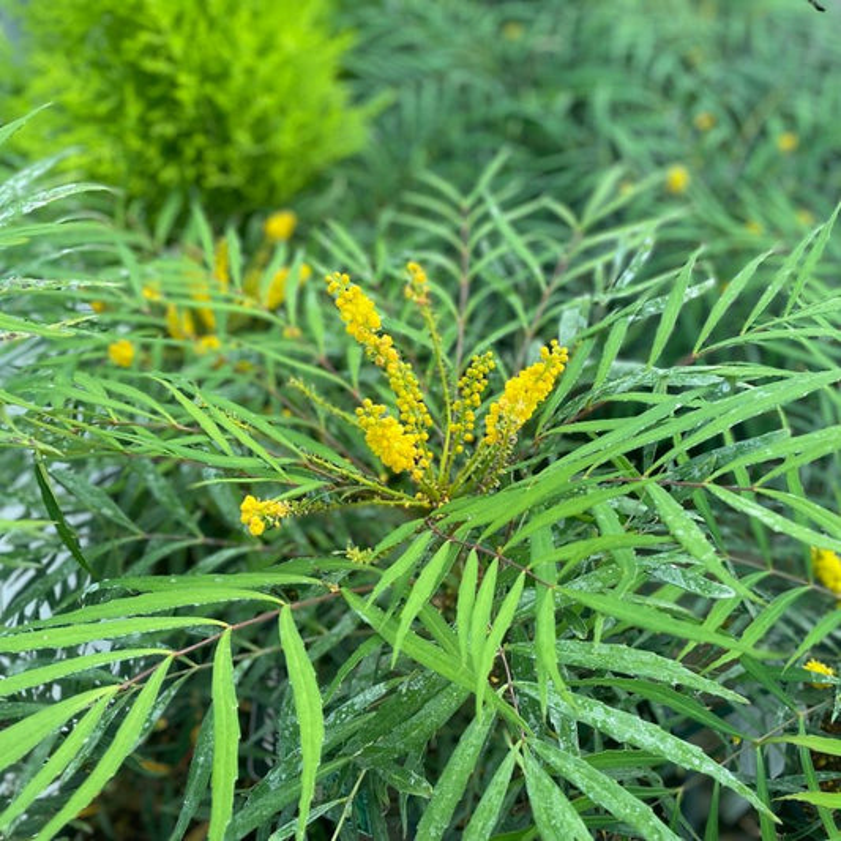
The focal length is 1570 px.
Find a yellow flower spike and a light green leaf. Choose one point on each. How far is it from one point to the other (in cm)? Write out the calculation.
Yellow flower spike: pixel (524, 395), depth ≈ 59.8 cm
Light green leaf: pixel (605, 792), depth ≈ 55.7 cm
Offset across the image ≈ 14.4 cm
Depth offset = 59.8 − 55.7 = 4.1 cm
Total distance = √(offset across the image² + depth offset²) = √(14.4² + 4.1²) = 15.0 cm
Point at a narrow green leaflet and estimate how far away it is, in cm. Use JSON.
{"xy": [147, 605], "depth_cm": 57.4}
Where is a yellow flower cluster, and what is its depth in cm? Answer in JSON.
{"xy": [384, 358], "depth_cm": 61.9}
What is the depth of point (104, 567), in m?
0.762
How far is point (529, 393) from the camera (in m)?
0.599
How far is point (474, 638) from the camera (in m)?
0.549
